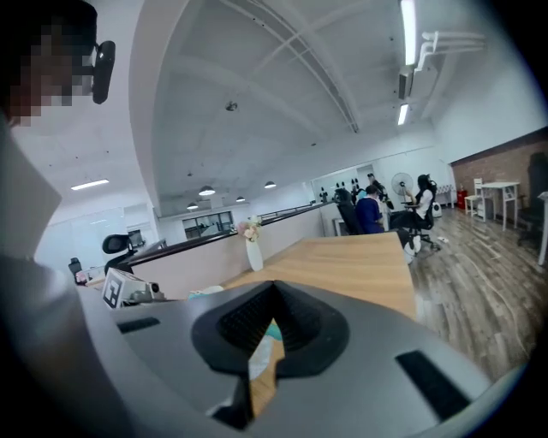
Operator: ok so pixel <378, 285> and pixel <332, 232>, which one is further away from the camera in this shot
Robot: pixel <332, 232>
Operator: Where along the depth axis is pixel <271, 133>, counting from the camera?
Robot: roughly 3.86 m
Operator: distance camera pixel <380, 127>
Robot: roughly 3.32 m
